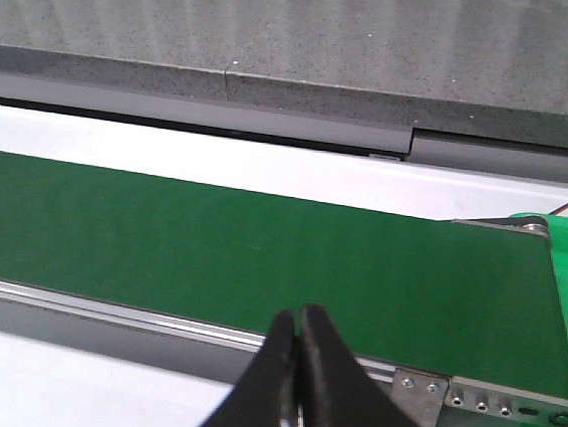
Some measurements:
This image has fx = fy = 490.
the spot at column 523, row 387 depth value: 30.5 centimeters.
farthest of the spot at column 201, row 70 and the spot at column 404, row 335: The spot at column 201, row 70.
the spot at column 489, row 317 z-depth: 34.5 centimeters.
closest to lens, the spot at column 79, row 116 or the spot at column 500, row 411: The spot at column 500, row 411.
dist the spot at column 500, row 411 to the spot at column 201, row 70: 47.0 centimeters.
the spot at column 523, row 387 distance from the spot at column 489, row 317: 5.3 centimeters.
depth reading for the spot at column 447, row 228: 41.5 centimeters.
